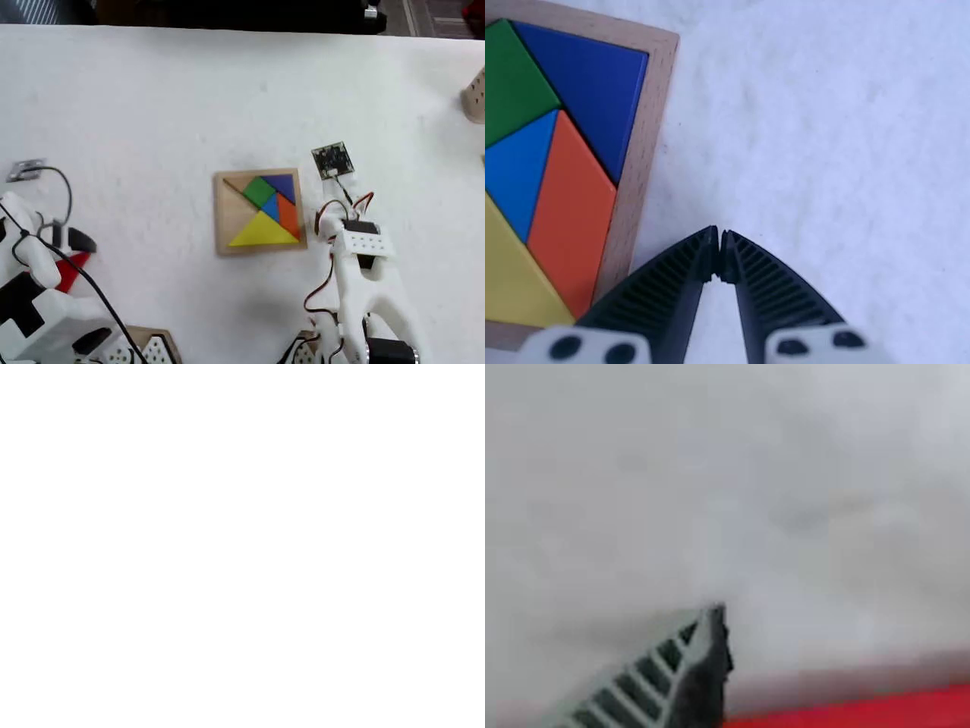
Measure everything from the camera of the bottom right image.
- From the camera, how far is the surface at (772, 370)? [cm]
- Around 10.1 cm.
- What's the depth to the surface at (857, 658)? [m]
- Around 0.124 m.
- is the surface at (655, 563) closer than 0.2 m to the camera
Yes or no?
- yes
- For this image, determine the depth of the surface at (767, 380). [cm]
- About 10.2 cm.
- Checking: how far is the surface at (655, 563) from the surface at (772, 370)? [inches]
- Just about 1.2 in.
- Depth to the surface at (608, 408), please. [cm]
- It's about 10.5 cm away.
